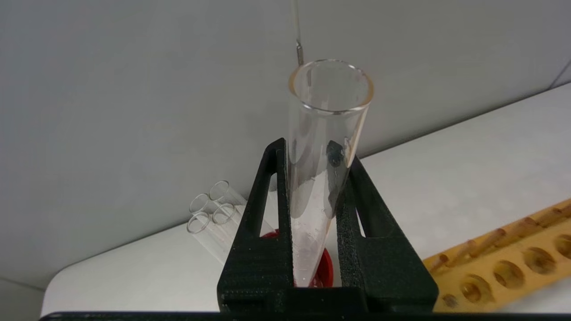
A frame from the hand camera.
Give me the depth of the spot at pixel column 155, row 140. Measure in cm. 28.6 cm
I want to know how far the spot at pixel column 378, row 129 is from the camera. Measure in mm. 394 mm
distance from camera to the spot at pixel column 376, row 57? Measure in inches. 11.8 in
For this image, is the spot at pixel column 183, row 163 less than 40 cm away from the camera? yes
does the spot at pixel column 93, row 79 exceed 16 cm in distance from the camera yes
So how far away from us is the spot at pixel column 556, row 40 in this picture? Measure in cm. 36.9 cm
